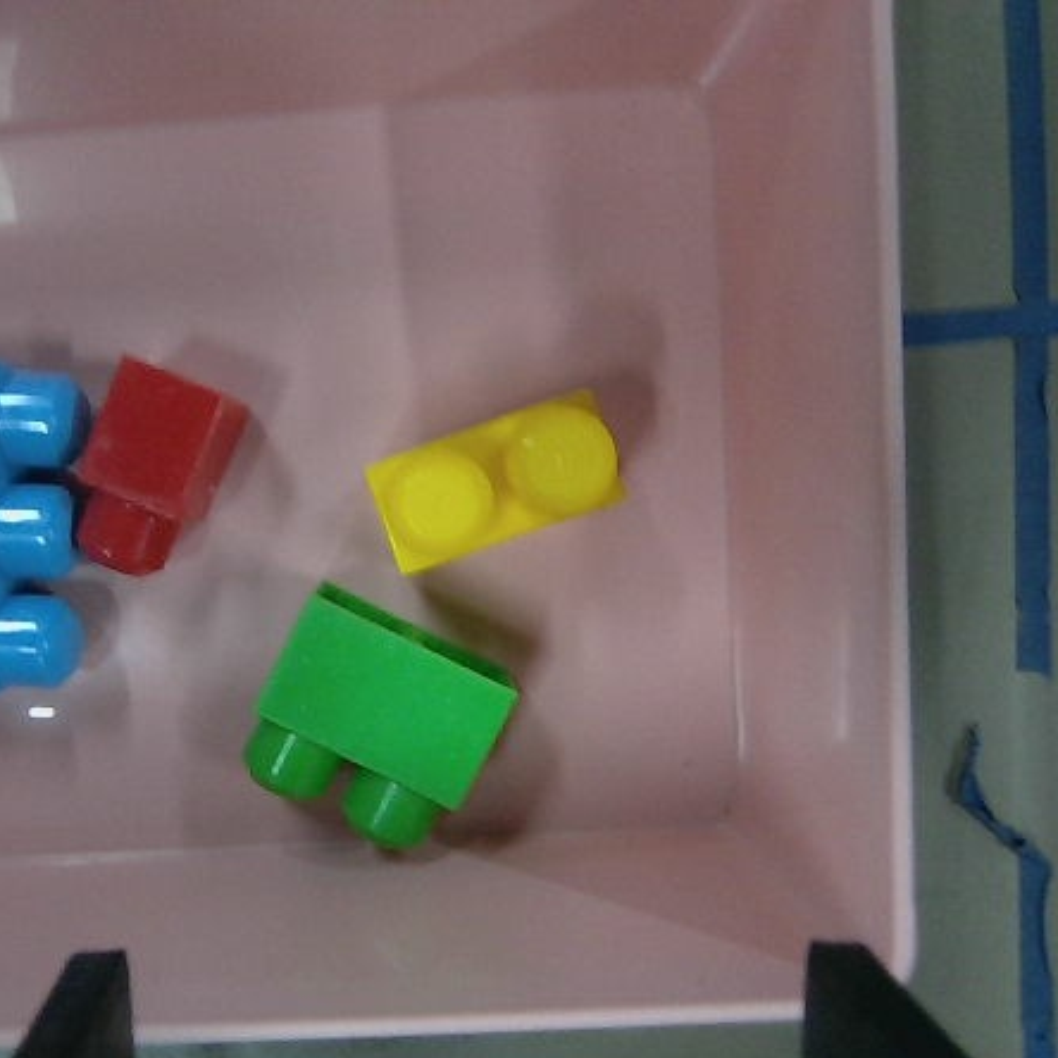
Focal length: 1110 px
Q: Is a finger opening of 3 inches too small for the yellow block at x=482, y=487? True or false?
A: False.
Q: In camera-relative terms, what left/right, up/down and forward/back movement carries the green block at x=365, y=689 to the position of the yellow block at x=482, y=487? I need it in inches. No need to be exact.
A: right by 1, up by 2, back by 1
